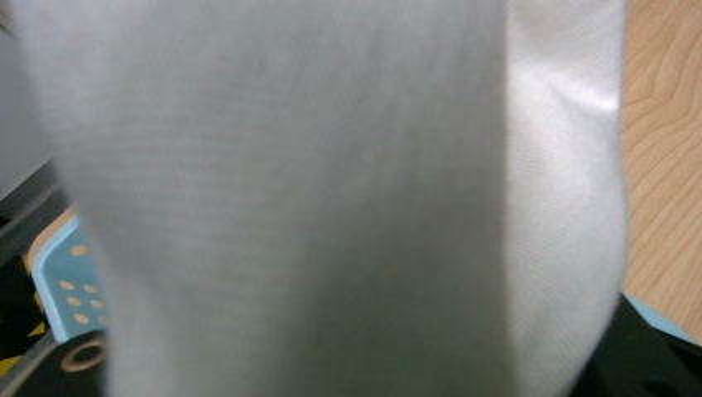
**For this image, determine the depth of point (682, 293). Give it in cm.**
20.3 cm or so.

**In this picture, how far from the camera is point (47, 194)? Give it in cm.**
About 138.8 cm from the camera.

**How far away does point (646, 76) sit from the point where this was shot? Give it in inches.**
Approximately 10.3 in.

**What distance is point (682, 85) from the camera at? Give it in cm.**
Its depth is about 25.1 cm.

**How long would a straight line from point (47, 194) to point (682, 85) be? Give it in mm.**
They're about 1819 mm apart.

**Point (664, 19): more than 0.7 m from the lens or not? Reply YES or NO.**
NO

